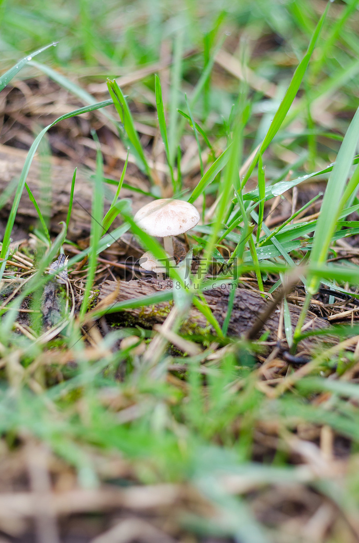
The actual length of the mushroom cap at x=167, y=217 is close to 23 mm.
